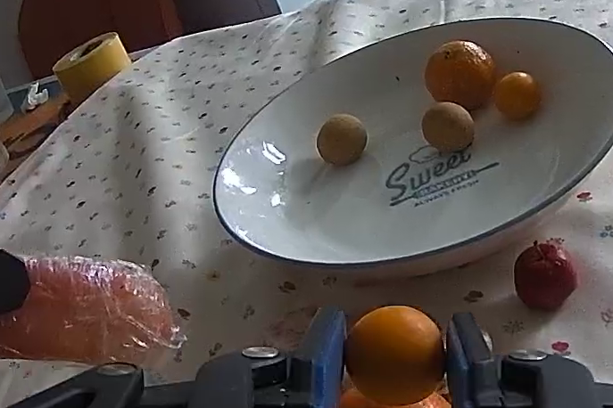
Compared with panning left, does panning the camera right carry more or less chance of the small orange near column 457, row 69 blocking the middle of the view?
more
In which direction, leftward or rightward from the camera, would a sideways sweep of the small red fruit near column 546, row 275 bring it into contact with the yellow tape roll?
leftward
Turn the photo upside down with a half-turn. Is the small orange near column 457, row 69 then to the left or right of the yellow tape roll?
left
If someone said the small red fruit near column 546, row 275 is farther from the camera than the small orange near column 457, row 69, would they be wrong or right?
wrong
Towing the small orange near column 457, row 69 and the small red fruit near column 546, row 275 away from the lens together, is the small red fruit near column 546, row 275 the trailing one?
yes
